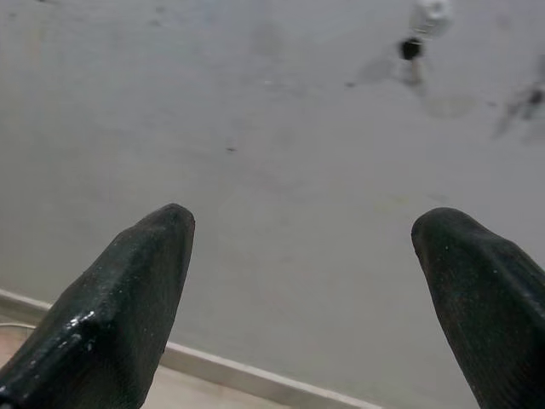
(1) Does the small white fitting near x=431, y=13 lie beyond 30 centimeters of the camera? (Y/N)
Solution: Y
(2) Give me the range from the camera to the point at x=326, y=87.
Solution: approx. 61.8 centimeters
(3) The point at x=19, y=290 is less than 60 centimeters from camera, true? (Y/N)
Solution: N
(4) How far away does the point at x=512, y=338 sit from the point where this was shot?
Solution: approx. 6.2 centimeters
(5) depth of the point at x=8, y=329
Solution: approx. 92.0 centimeters
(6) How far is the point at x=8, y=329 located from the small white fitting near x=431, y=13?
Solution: approx. 122.3 centimeters
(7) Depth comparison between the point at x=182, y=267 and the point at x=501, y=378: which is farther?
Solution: the point at x=182, y=267
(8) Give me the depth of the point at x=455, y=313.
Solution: approx. 7.9 centimeters
